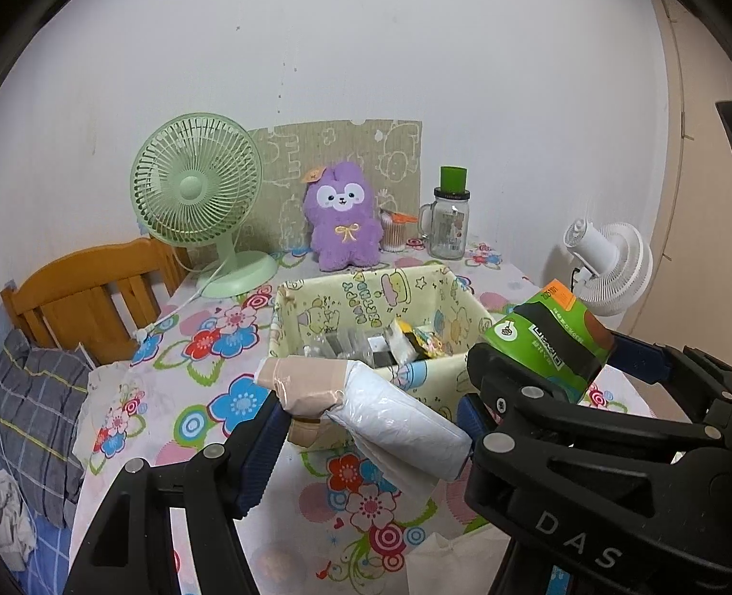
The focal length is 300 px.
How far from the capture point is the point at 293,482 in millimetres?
215

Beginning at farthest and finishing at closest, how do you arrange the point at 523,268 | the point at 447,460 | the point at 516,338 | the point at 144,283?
the point at 523,268, the point at 144,283, the point at 516,338, the point at 447,460

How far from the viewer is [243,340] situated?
387 millimetres

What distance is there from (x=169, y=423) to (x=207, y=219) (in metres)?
0.29

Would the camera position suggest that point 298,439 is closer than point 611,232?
Yes

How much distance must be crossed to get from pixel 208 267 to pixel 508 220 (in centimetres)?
74.4

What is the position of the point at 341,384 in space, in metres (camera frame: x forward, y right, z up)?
(0.104, -0.009, -0.032)

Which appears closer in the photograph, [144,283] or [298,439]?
[298,439]

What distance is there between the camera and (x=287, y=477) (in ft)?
0.72

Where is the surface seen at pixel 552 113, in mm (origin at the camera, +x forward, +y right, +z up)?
(561, 494, 509)

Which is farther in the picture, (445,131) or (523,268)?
(523,268)

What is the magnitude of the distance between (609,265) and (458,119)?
0.54 metres

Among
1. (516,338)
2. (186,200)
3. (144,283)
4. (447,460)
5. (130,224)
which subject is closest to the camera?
(447,460)

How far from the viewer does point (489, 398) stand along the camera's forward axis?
0.09 metres

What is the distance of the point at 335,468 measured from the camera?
0.751 feet

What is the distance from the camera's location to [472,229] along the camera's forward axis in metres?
0.71

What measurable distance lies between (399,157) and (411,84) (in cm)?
17.9

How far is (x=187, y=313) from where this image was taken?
1.481ft

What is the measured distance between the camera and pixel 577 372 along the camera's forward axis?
0.10m

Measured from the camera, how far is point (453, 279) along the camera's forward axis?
31.6 cm

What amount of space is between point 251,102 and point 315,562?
71.5cm

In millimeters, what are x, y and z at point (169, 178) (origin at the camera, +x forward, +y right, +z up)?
(332, -285, 177)

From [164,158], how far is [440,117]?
1.807 feet
